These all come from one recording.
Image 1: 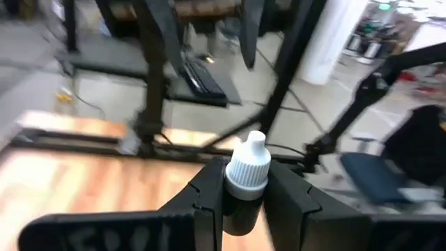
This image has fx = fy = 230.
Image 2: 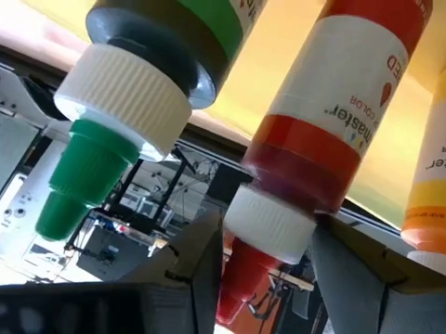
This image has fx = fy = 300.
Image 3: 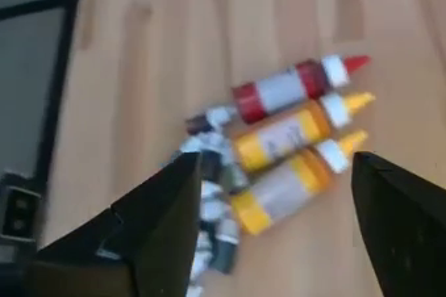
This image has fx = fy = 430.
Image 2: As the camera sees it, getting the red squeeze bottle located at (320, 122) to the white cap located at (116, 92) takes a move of 0.047 meters left, 0.001 meters up and 0.029 meters back.
